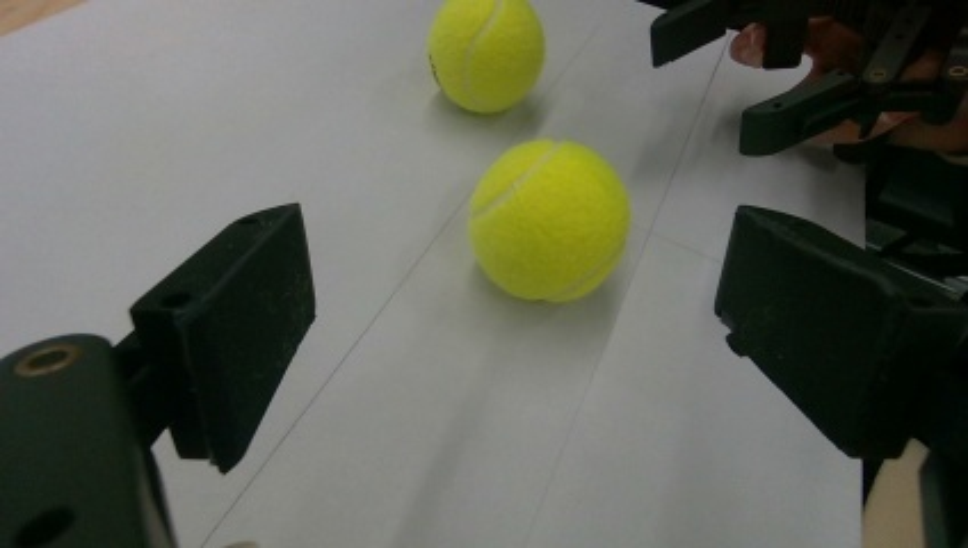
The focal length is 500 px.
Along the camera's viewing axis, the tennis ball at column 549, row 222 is 17.8 centimetres out.
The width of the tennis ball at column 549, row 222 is 6.1 centimetres.
